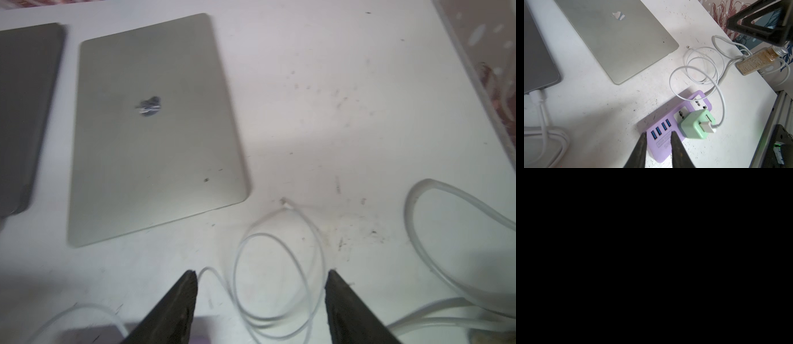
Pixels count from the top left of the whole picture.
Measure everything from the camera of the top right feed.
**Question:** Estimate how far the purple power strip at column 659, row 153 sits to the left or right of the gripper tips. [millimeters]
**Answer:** 2 millimetres right

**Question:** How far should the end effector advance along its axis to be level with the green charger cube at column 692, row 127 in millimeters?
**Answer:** Around 29 millimetres

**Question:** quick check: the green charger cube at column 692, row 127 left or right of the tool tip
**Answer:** Right

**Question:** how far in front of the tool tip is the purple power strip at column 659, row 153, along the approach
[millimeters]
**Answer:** Around 20 millimetres

